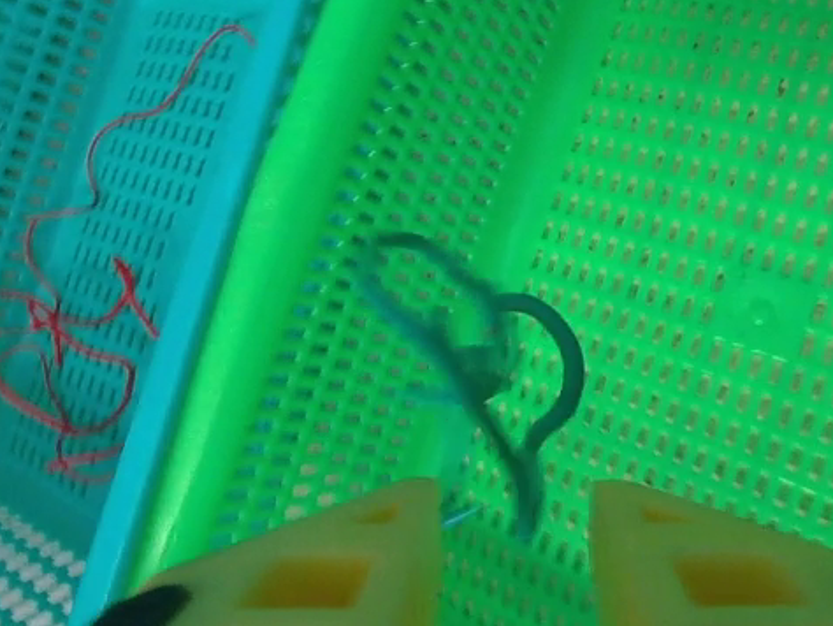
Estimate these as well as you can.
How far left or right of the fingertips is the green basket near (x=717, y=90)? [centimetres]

Looks like 7.4cm to the right.

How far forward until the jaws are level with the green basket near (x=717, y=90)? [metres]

0.180m in the pointing direction.

